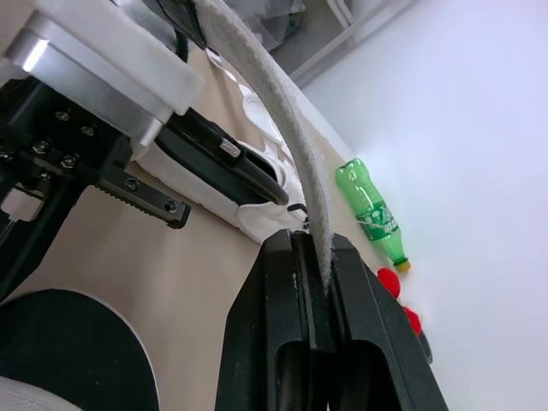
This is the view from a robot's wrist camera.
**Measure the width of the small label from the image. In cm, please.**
5.9

